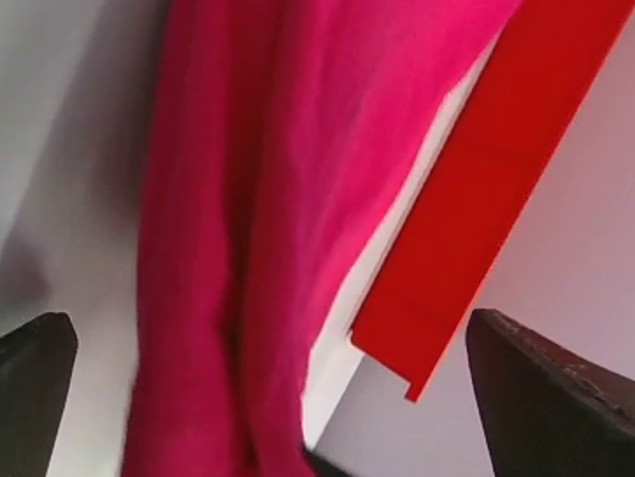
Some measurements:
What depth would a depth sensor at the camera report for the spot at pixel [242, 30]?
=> Around 12.5 cm.
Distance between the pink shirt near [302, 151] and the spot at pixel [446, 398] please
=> My estimate is 80.0 cm.
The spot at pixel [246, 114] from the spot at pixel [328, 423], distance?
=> 83.6 cm
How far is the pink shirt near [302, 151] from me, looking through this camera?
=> About 12.8 cm from the camera.
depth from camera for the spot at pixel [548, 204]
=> Estimated at 83.4 cm.
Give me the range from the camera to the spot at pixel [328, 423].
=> I'd estimate 91.8 cm.
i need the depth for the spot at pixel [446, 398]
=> Maybe 88.0 cm.
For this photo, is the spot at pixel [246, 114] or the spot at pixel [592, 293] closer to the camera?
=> The spot at pixel [246, 114], I think.
